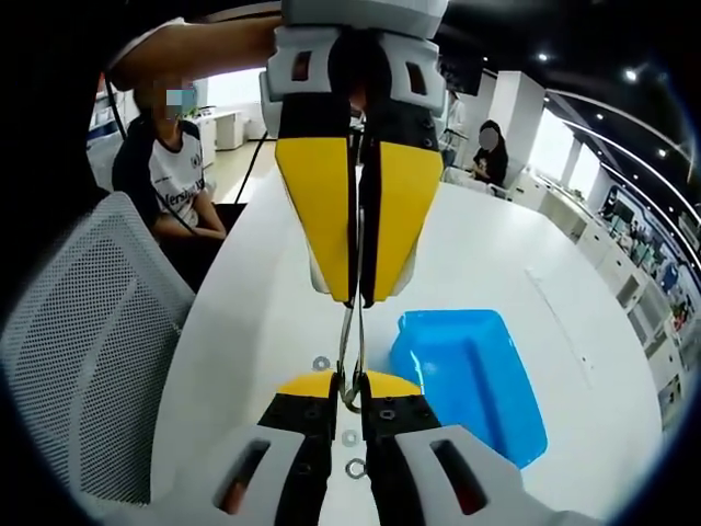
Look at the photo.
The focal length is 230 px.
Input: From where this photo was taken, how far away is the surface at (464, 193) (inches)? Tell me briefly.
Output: The range from the camera to the surface at (464, 193) is 27.0 in.
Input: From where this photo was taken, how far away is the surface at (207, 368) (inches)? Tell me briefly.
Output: The range from the camera to the surface at (207, 368) is 6.8 in.
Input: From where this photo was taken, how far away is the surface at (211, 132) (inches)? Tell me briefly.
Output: The range from the camera to the surface at (211, 132) is 98.8 in.
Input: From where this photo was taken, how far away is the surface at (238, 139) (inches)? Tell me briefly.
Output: The range from the camera to the surface at (238, 139) is 128.9 in.
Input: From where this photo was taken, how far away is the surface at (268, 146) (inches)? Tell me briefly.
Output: The range from the camera to the surface at (268, 146) is 138.9 in.
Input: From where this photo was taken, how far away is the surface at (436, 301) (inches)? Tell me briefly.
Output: The range from the camera to the surface at (436, 301) is 11.4 in.
